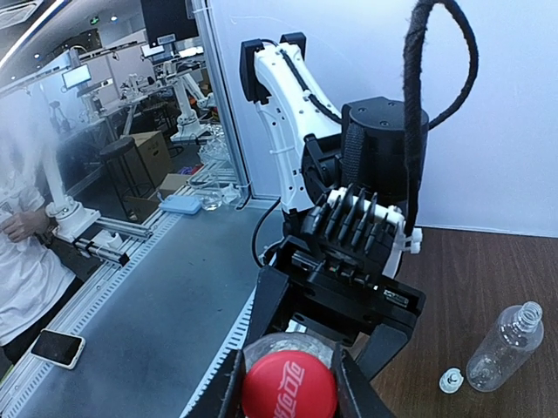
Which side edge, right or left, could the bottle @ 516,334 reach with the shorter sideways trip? Right
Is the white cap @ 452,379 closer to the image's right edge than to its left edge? Yes
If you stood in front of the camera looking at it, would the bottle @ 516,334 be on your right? No
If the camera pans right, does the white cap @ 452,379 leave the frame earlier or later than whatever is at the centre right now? Later
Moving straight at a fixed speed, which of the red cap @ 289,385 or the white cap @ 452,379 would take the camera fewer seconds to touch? The red cap
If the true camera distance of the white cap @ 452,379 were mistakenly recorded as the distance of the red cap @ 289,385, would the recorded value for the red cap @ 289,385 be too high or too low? Too high
